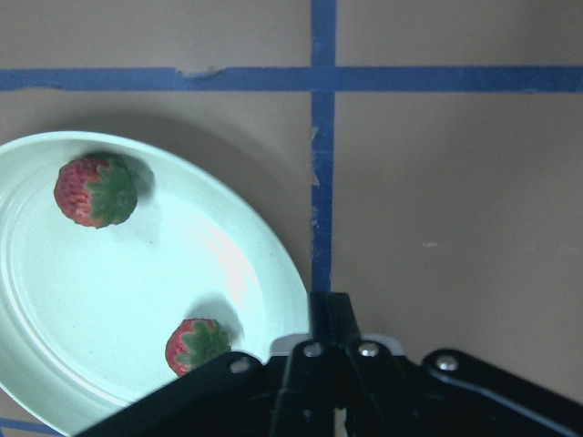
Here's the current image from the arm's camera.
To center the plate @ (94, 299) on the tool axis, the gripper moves 12 centimeters left and 2 centimeters down.
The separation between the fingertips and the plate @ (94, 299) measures 14 centimeters.
